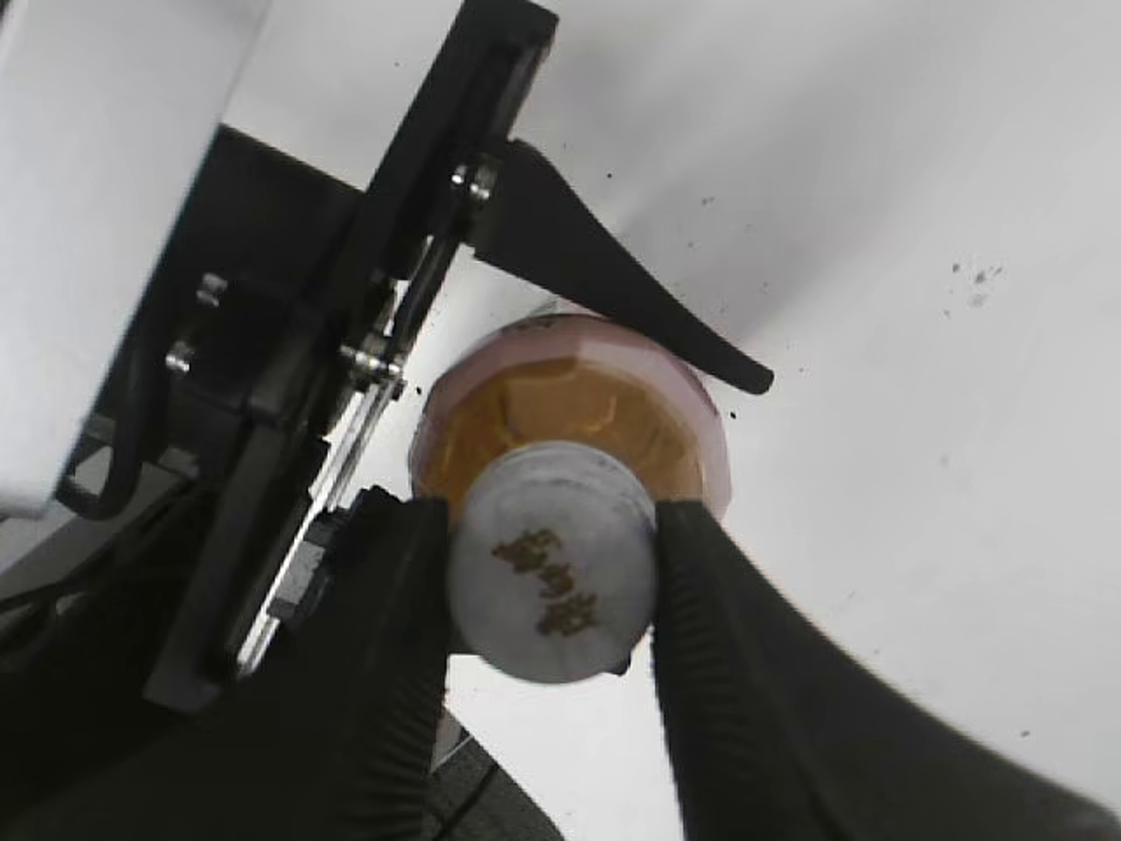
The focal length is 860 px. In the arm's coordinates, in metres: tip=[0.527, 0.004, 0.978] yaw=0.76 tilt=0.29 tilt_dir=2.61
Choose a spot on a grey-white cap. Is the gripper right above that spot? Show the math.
Grey-white cap: at (550, 570)
Going straight down, the gripper lands at: (556, 568)
Error right in the picture ≈ 0.000 m
Error up in the picture ≈ 0.004 m
Picture right, in the arm's axes = (cos(yaw), sin(yaw)) = (cos(0.76), sin(0.76)) = (0.725, 0.689)
Picture up, in the arm's axes = (-sin(yaw), cos(yaw)) = (-0.689, 0.725)
Move = error right × picture right + error up × picture up = 0.000 × (0.725, 0.689) + 0.004 × (-0.689, 0.725) = (-0.003, 0.003) m
Goal = tip + move = (0.527, 0.004) + (-0.003, 0.003) = (0.524, 0.007) m
Distance to move = √((-0.003)² + 0.003²) = 0.004 m
Lined up (within 0.02 m)? 0.004 < 0.02, so yes
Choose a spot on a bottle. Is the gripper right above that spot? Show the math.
Bottle: at (570, 424)
Going straight down, the gripper lands at: (556, 568)
Error right in the picture ≈ 0.000 m
Error up in the picture ≈ 0.015 m
Picture right, in the arm's axes = (cos(yaw), sin(yaw)) = (cos(0.76), sin(0.76)) = (0.725, 0.689)
Picture up, in the arm's axes = (-sin(yaw), cos(yaw)) = (-0.689, 0.725)
Move = error right × picture right + error up × picture up = 0.000 × (0.725, 0.689) + 0.015 × (-0.689, 0.725) = (-0.010, 0.011) m
Goal = tip + move = (0.527, 0.004) + (-0.010, 0.011) = (0.517, 0.015) m
Distance to move = √((-0.010)² + 0.011²) = 0.015 m
Lined up (within 0.02 m)? 0.015 < 0.02, so yes
